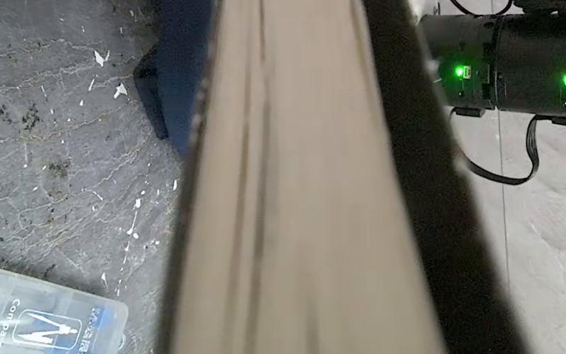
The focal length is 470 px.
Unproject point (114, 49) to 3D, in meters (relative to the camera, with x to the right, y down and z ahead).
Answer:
(-0.111, -0.080, 0.309)

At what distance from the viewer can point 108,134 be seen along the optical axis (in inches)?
12.16

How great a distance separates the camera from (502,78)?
0.843 ft

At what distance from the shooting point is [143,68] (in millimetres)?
327

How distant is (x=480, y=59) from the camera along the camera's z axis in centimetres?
25.9

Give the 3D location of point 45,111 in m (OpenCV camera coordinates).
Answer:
(-0.134, -0.036, 0.272)

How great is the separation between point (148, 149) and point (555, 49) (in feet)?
0.857

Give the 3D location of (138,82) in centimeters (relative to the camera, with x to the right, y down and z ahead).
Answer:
(-9.9, -6.3, 32.6)

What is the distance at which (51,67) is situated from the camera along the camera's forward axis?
273 mm

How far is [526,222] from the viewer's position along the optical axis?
0.706 metres

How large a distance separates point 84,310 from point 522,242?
0.636 metres

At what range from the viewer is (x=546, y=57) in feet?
0.795

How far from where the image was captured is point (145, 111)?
0.334 metres

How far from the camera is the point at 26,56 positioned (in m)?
0.260
